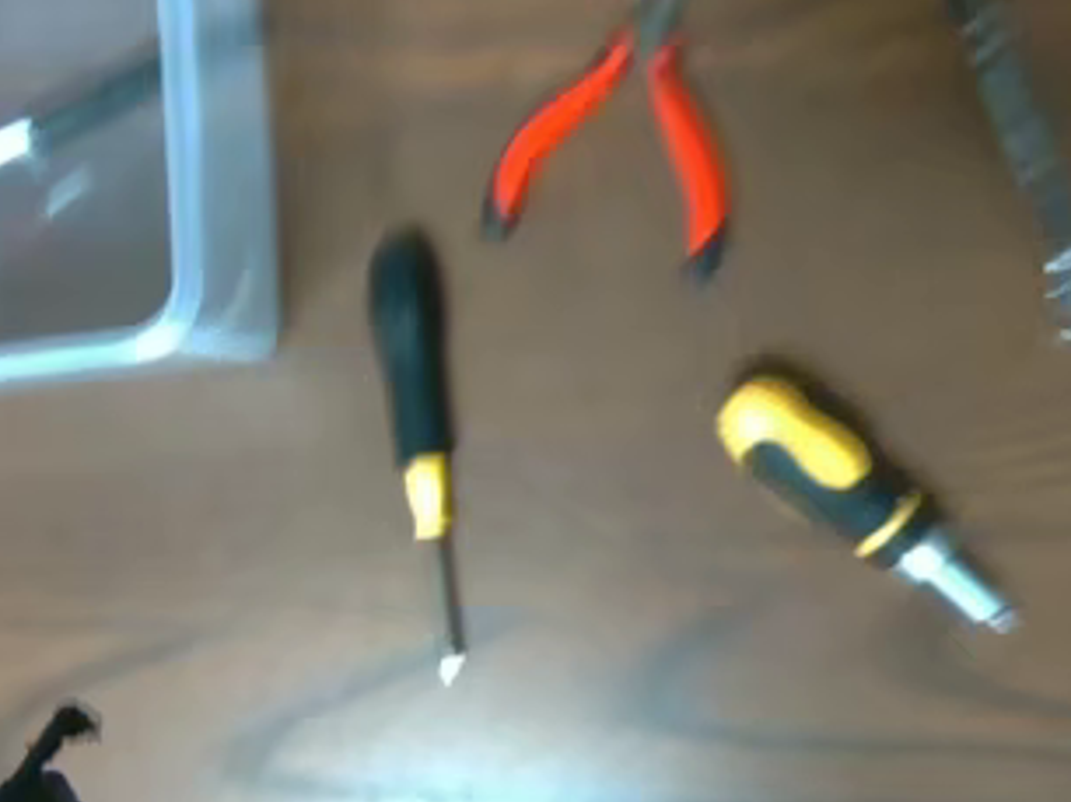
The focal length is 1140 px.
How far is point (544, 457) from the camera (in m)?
0.395
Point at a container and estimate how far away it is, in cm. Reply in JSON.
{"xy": [92, 271], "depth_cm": 40.7}
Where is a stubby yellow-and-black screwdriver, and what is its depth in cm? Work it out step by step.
Pixel: (799, 450)
Opposite edges: (733, 395), (1013, 622)
Size in pixels = √((1013 - 733)² + (622 - 395)²) = 360 px
Real size ≈ 11.9 cm
Depth = focal length × real size / size in pixels = 1140 × 11.9 / 360 = 37.7 cm
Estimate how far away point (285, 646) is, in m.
0.398
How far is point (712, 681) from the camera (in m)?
0.387
